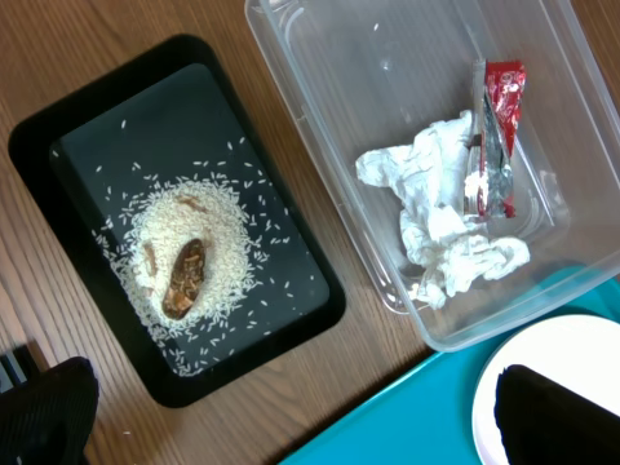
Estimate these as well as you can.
If the robot grabbed at the view's centre and missed the white napkin near (x=433, y=207), on which side of the white napkin near (x=433, y=207) did that attempt land, right or left?

Left

If the picture stays fixed, which way must the frame move to put the red wrapper in the centre, right or left?

Right

Which edge of the photo, right or left, is the red wrapper farther from?

Left

